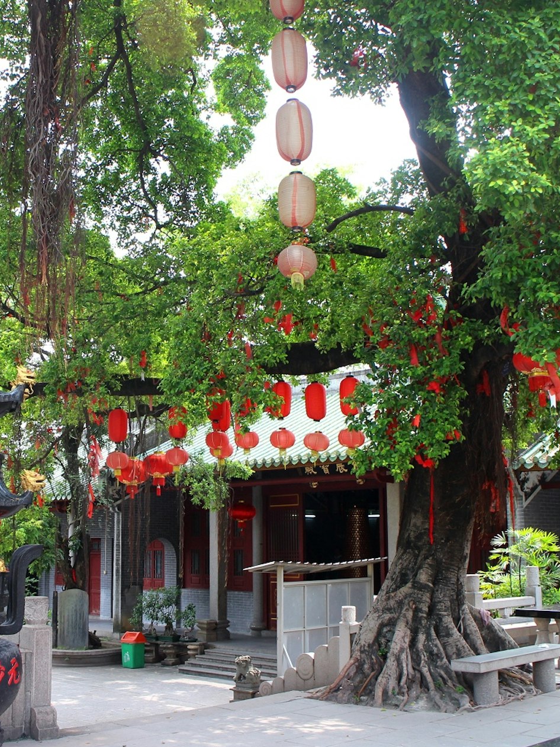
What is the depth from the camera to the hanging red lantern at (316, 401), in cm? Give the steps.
Edges: (315, 381), (316, 420)
True size across the view ≈ 37.8 cm
Apparent size = √((316 - 315)² + (420 - 381)²) = 39 px
Focal length ≈ 880 px
Depth = focal length · true size / apparent size = 880 · 37.8 / 39 = 852.9 cm
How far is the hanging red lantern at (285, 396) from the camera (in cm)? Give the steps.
Edges: (284, 380), (279, 418)
True size across the view ≈ 37.1 cm
Apparent size = √((284 - 279)² + (418 - 380)²) = 38 px
Depth = focal length · true size / apparent size = 880 · 37.1 / 38 = 859.2 cm
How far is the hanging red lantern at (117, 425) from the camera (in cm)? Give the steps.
Edges: (118, 408), (117, 442)
True size across the view ≈ 36.3 cm
Apparent size = √((118 - 117)² + (442 - 408)²) = 34 px
Depth = focal length · true size / apparent size = 880 · 36.3 / 34 = 939.5 cm
